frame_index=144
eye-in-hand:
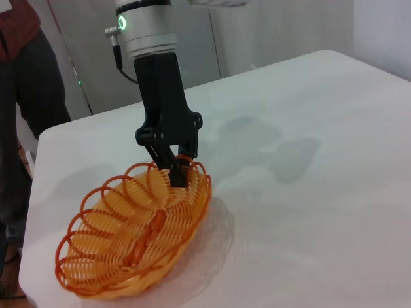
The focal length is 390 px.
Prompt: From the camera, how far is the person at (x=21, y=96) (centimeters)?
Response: roughly 125.5 cm

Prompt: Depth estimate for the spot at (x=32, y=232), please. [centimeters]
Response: roughly 47.6 cm

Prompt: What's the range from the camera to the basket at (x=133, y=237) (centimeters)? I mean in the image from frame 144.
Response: roughly 40.2 cm

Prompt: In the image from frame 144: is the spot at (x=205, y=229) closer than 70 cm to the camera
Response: yes

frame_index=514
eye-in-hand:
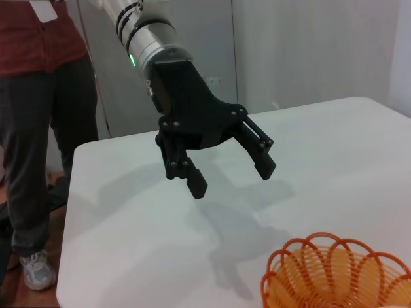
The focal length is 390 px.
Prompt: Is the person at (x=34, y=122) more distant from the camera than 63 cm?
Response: yes

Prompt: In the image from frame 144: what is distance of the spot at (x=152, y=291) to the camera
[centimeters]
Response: roughly 37.2 cm

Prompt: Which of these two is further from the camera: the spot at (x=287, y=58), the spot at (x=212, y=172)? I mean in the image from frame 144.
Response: the spot at (x=287, y=58)

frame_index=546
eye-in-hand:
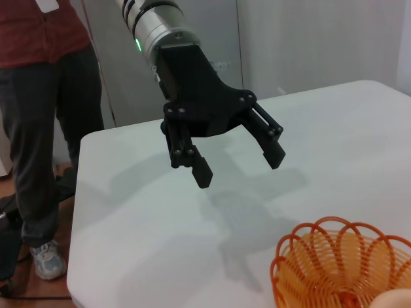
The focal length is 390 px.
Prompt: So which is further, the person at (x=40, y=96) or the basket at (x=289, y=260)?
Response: the person

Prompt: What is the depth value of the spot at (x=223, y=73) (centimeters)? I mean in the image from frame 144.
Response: roughly 218.9 cm

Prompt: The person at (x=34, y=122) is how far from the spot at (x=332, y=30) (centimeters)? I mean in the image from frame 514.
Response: roughly 92.7 cm

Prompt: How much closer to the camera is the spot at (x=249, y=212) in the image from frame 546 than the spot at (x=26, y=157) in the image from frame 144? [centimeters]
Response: 149.2 cm

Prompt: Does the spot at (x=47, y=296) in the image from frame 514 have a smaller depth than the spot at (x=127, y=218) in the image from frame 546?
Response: no

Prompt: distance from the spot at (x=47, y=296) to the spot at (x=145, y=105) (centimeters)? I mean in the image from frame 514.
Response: roughly 103.9 cm

